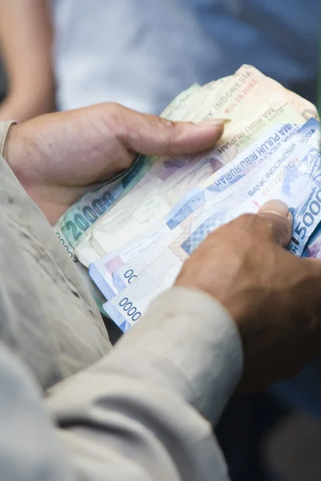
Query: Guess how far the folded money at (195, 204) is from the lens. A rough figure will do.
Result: 41 centimeters
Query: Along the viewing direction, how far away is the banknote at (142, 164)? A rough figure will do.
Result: 43 centimeters
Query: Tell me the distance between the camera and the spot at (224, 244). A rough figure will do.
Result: 33 centimeters
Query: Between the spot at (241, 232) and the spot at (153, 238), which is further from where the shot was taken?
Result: the spot at (153, 238)
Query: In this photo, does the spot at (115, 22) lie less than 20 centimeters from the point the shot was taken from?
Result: nope
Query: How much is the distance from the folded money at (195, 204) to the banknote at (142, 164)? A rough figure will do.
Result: 4 centimeters
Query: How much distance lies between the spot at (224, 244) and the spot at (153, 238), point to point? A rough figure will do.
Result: 8 centimeters
